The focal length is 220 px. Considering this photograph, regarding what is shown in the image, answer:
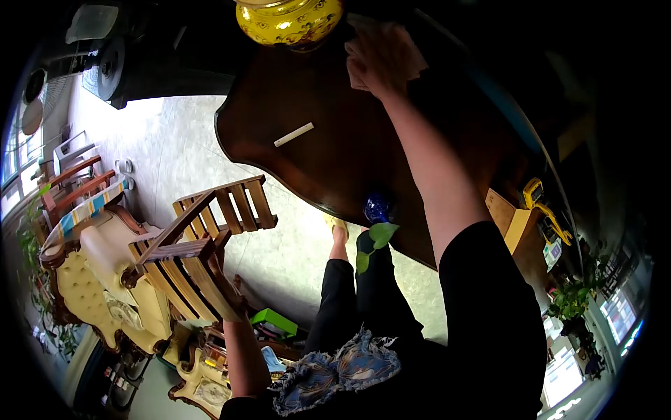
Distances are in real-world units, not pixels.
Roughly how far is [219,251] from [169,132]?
106.2cm

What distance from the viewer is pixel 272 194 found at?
3.628 ft

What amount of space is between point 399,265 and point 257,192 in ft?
3.628

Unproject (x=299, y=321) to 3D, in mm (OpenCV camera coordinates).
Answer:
(-256, 891, 1516)

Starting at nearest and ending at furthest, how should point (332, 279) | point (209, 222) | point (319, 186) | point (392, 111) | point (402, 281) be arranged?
point (392, 111) → point (209, 222) → point (319, 186) → point (332, 279) → point (402, 281)

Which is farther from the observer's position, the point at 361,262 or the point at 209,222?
the point at 209,222

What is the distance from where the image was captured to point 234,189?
0.402 metres

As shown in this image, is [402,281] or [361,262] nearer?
[361,262]

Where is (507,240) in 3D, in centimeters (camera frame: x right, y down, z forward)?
(44.9, 8.1, 40.6)

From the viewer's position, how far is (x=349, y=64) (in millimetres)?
384

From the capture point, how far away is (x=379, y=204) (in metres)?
0.489

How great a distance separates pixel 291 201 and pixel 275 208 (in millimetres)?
103

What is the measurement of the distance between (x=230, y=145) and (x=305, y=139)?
19.3 cm

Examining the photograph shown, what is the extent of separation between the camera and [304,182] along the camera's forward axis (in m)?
0.523

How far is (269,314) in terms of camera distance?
120.5 centimetres

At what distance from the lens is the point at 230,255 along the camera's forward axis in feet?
4.273

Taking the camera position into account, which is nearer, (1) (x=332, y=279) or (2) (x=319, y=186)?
(2) (x=319, y=186)

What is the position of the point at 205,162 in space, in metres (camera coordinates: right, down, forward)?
(-0.701, -0.255, 1.031)

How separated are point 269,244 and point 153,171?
95.7cm

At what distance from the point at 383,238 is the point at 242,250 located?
3.865 feet

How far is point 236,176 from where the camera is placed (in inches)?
42.69

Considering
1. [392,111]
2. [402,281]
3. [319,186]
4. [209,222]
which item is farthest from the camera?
[402,281]

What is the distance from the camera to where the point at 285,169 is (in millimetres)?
506
